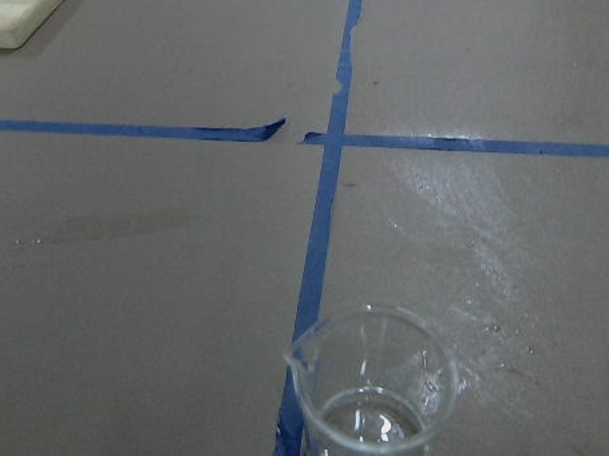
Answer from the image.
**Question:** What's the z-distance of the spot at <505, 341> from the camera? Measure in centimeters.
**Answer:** Approximately 26.3 cm.

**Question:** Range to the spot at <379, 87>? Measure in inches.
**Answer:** Approximately 15.3 in.

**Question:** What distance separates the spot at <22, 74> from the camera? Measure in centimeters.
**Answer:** Approximately 41.7 cm.

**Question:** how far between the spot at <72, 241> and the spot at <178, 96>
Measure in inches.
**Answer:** Approximately 5.0 in.

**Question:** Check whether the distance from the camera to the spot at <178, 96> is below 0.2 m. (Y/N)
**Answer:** N.

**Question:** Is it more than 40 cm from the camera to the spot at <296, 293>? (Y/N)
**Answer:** N.

